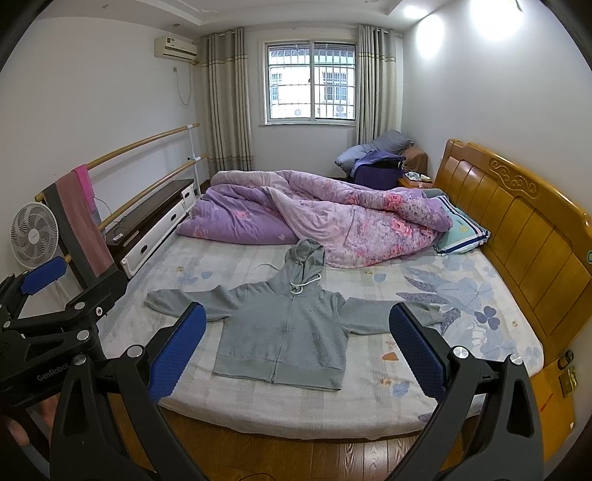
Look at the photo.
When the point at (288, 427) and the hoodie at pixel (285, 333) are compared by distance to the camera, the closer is the point at (288, 427).
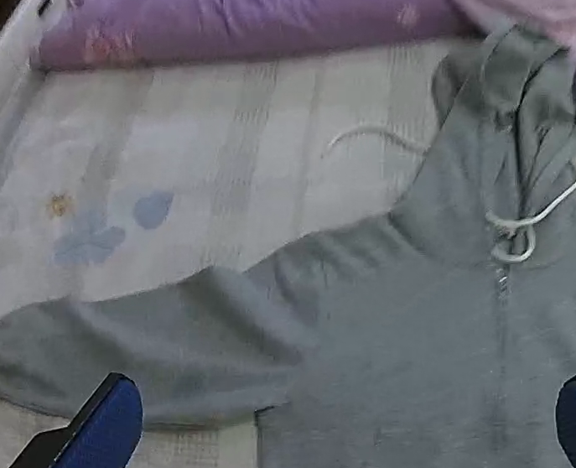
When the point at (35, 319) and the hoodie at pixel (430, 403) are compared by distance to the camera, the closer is the hoodie at pixel (430, 403).
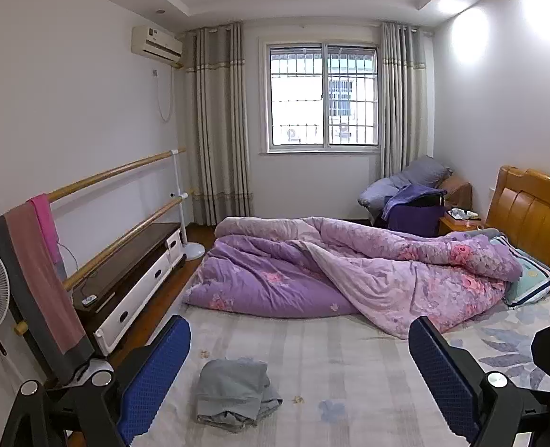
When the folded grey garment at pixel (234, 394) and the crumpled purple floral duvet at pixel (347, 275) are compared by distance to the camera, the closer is the folded grey garment.
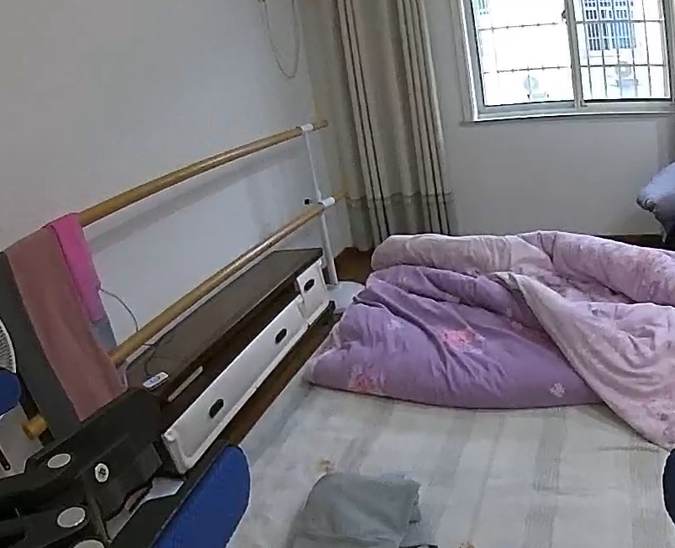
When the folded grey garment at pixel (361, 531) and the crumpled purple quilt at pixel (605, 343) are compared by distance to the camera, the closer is the folded grey garment.
